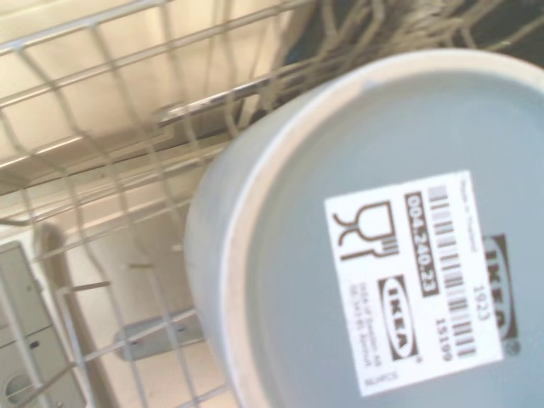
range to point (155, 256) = 64.5 cm.
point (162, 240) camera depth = 64.8 cm.
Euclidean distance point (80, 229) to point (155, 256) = 9.6 cm.
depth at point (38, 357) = 55.4 cm.
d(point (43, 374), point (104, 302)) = 10.5 cm.
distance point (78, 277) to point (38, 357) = 10.4 cm.
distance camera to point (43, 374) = 55.3 cm.
